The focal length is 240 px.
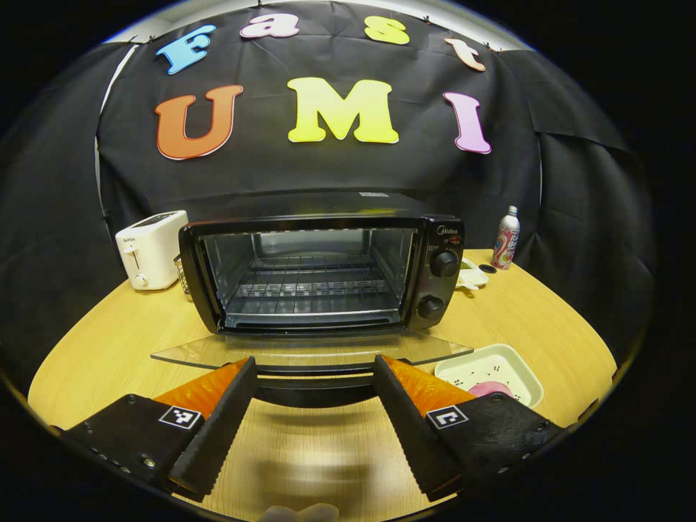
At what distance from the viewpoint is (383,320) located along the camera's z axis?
11.19 inches

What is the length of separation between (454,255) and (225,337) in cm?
31.7

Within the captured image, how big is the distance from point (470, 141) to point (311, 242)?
65.9 cm

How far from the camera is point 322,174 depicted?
1.905ft

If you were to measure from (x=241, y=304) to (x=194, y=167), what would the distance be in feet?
1.67

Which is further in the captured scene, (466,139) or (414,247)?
(466,139)

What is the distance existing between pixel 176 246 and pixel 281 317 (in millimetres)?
344

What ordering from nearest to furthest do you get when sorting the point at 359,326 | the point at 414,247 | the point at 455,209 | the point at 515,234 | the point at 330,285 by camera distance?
1. the point at 414,247
2. the point at 359,326
3. the point at 330,285
4. the point at 515,234
5. the point at 455,209

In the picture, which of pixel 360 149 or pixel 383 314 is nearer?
pixel 383 314

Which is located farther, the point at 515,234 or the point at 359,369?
the point at 515,234

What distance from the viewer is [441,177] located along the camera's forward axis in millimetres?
633

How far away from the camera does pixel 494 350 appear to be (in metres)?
0.25

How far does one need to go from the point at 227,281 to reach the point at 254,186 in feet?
1.28

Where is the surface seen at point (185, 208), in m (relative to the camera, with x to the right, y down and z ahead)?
(-0.462, -0.179, 0.533)

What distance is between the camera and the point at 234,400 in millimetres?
85

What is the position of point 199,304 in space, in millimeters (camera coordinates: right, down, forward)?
(-180, 60, 235)

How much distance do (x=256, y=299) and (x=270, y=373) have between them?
194 millimetres

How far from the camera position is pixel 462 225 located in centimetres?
22.7

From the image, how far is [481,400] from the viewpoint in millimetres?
70

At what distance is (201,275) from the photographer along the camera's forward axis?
22.4 cm

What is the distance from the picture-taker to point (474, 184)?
65.7cm

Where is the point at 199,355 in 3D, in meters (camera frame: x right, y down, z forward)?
(-0.191, 0.142, 0.234)

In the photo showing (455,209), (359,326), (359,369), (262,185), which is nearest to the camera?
(359,369)
